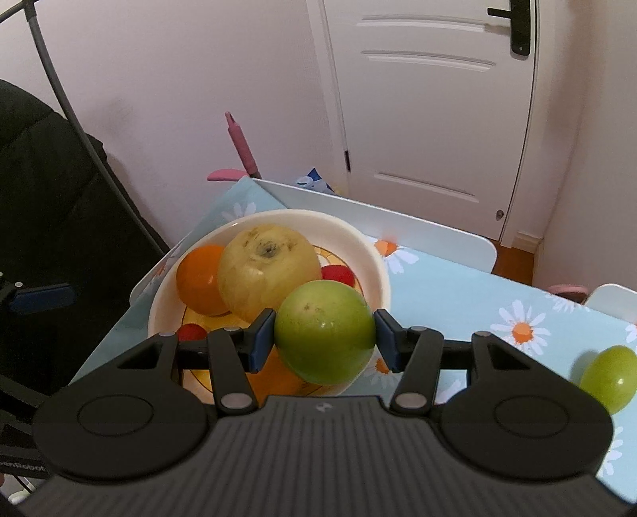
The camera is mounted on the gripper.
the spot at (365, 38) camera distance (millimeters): 889
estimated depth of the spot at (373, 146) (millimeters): 1228
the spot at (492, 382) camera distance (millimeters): 57
